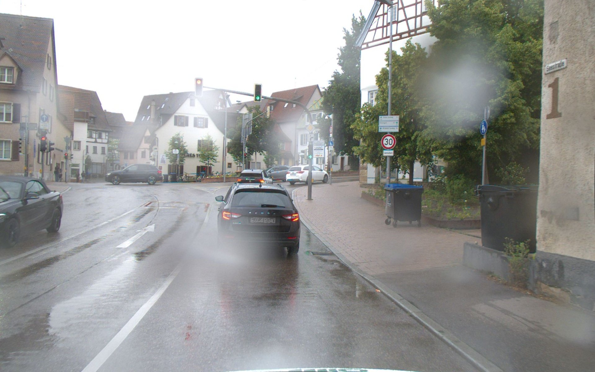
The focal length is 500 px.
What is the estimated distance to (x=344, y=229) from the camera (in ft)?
51.3

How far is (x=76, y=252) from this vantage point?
1035 cm

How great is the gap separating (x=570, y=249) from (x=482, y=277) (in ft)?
5.78

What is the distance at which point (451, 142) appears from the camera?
1601cm

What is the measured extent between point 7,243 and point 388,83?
19.3 metres

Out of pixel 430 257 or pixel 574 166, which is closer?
pixel 574 166

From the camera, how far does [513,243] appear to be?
23.3 ft

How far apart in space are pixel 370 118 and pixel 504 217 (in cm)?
1787

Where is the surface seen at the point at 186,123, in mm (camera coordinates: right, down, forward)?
(-15168, -7479, 65650)

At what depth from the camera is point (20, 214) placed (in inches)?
415

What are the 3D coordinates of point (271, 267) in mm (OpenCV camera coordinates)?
(-596, 1528, 9526)

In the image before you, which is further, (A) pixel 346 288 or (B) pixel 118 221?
(B) pixel 118 221

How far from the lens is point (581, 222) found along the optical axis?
6174 mm

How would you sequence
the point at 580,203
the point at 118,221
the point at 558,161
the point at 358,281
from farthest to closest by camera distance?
the point at 118,221 > the point at 358,281 > the point at 558,161 > the point at 580,203

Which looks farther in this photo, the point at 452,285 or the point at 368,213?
the point at 368,213

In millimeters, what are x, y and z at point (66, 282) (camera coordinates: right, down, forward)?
(-3612, 1448, 7661)

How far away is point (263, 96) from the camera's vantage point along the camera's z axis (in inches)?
1106

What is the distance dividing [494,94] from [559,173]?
10224 mm

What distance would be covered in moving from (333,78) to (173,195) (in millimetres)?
35527

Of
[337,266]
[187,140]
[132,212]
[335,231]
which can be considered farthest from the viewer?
[187,140]

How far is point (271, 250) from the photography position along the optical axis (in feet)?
31.8

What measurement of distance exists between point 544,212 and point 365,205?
17.1 meters

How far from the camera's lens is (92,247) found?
36.0ft
